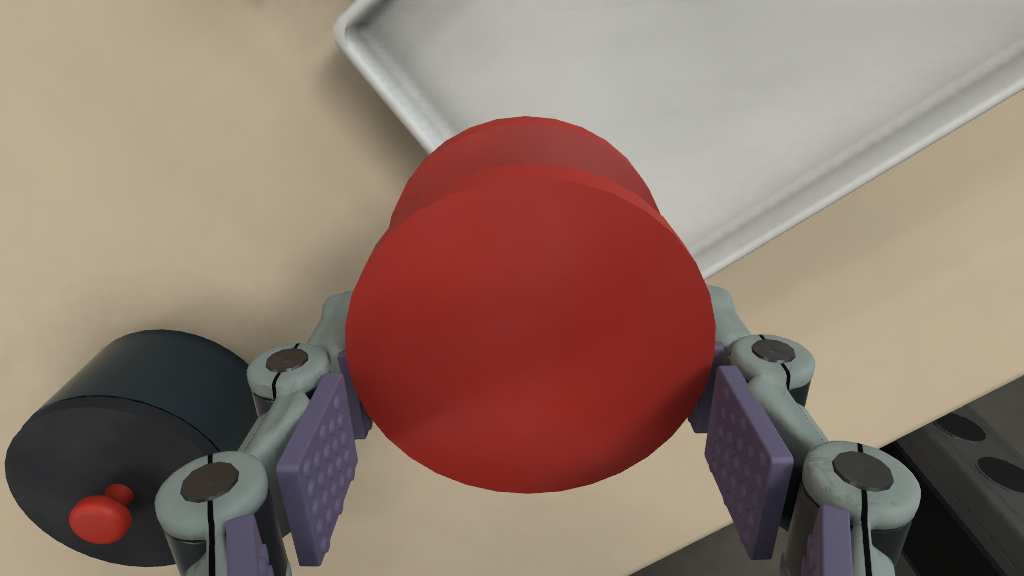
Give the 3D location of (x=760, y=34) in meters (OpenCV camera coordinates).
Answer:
(0.100, -0.102, 0.250)

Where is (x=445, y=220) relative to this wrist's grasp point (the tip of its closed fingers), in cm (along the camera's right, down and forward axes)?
(-1.5, -2.8, -3.3)

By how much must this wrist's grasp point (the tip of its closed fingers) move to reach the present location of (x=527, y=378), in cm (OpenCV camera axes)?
(-0.1, 0.1, -1.8)

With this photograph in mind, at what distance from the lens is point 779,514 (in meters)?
0.098

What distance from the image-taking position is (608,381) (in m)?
0.121

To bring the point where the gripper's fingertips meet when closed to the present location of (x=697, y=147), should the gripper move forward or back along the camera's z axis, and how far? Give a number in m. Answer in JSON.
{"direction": "forward", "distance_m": 0.133}

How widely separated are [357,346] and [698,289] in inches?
2.51

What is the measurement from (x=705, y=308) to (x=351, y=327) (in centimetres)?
6.5

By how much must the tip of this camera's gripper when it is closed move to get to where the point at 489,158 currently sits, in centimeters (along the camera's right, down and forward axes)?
(-0.9, -4.6, 0.3)

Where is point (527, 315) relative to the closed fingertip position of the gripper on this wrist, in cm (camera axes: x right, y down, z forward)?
(-0.1, -1.1, -2.5)

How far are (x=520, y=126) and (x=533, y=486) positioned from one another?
0.260ft

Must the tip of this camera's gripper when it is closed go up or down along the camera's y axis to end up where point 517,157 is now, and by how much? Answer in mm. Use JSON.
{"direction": "up", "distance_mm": 46}

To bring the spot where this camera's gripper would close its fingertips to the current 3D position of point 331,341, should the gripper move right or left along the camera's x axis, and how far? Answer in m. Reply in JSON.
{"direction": "left", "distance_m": 0.040}

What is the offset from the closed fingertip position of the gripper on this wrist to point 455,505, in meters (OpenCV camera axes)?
(-0.041, 0.128, 0.272)

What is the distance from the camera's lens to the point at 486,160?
14.2cm

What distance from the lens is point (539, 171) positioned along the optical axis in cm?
10.6

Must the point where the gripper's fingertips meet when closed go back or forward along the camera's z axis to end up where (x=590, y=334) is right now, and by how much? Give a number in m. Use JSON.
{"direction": "back", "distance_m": 0.023}

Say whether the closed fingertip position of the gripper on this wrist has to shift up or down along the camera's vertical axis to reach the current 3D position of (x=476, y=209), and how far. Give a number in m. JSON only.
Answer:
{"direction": "up", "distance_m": 0.029}

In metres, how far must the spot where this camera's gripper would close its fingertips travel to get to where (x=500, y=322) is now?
0.027

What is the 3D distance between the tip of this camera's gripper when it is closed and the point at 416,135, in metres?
0.147
